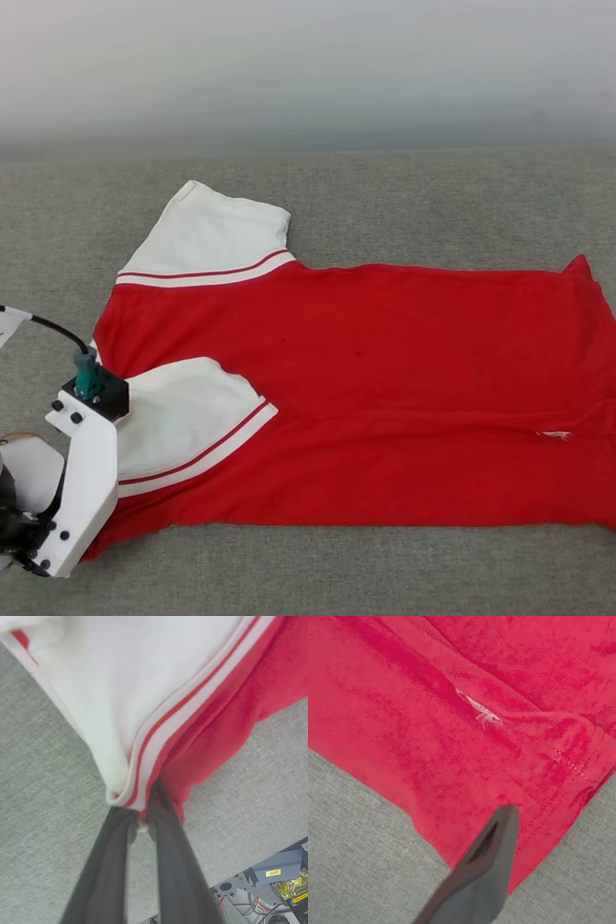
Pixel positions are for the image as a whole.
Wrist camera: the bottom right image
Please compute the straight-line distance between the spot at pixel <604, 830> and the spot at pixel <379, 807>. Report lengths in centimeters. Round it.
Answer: 12 centimeters
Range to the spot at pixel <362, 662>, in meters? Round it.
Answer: 0.21 meters
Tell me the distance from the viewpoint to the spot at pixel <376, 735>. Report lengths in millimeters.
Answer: 206 millimeters
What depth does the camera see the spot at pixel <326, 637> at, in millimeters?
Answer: 212 millimeters
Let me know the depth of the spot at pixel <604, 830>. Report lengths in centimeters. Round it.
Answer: 18 centimeters
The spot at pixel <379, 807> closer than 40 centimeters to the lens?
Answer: yes
